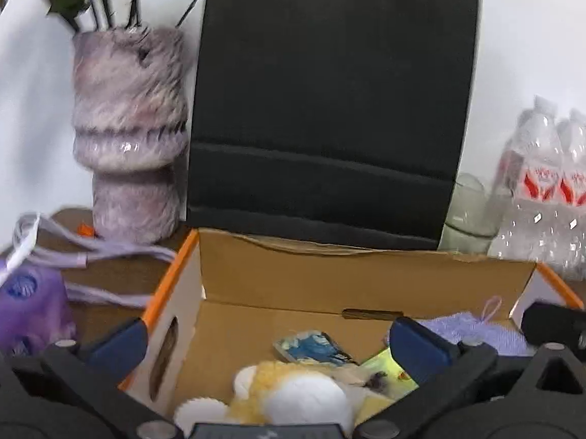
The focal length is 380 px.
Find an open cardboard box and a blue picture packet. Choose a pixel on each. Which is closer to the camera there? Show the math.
Open cardboard box: at (365, 262), depth ≈ 31.8 cm
Blue picture packet: at (314, 346), depth ≈ 28.2 cm
Comparison: 28.2 < 31.8
Closer to the camera: blue picture packet
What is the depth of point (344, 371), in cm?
23.5
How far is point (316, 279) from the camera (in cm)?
32.8
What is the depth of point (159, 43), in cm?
33.7
